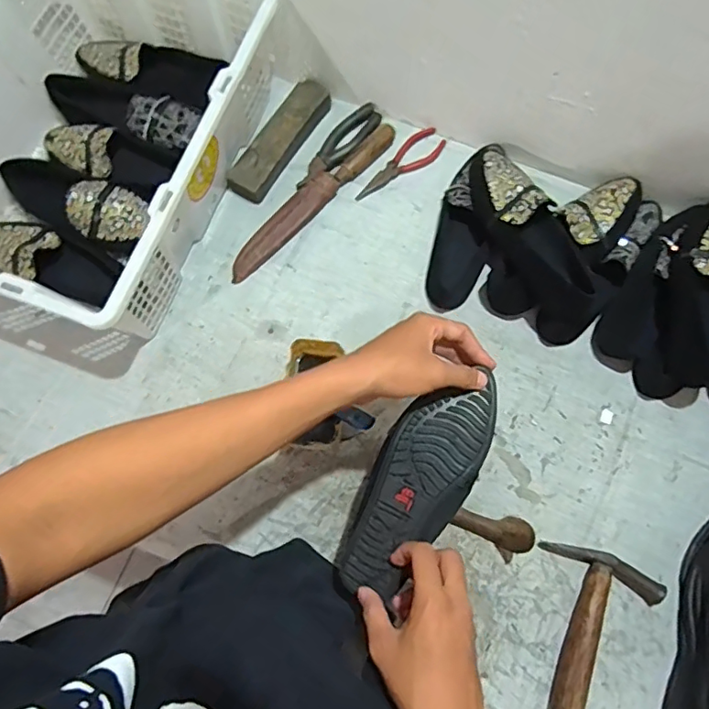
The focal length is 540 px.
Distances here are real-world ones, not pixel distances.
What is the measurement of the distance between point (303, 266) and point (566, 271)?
340 mm

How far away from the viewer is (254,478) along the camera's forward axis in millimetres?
675

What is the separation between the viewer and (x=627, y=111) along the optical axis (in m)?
0.627

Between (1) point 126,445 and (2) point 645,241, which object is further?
(2) point 645,241

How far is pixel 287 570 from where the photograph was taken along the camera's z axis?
517mm

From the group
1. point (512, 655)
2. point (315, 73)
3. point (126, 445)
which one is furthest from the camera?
point (315, 73)

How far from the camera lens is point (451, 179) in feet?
2.534

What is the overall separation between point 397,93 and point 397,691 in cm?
72.0

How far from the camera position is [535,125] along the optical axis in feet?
2.307

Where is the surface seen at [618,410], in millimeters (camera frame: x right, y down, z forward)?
(334, 71, 688)

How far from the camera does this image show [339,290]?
2.424 ft

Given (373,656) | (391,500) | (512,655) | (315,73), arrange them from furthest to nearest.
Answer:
(315,73) > (512,655) > (391,500) > (373,656)

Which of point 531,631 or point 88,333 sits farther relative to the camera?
point 88,333

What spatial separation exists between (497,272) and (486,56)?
0.254 meters

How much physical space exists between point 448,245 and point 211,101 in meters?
0.341

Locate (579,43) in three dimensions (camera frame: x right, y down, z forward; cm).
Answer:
(24.0, -33.2, 58.0)

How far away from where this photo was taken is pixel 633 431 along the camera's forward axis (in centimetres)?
68.2

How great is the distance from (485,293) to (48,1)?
2.351 feet

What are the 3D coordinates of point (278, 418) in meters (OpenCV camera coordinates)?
(-0.056, 0.047, 0.402)

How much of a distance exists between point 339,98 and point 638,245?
47.4 centimetres

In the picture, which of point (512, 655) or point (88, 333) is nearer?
point (512, 655)

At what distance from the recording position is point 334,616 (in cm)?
46.0

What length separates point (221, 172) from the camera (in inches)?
28.93
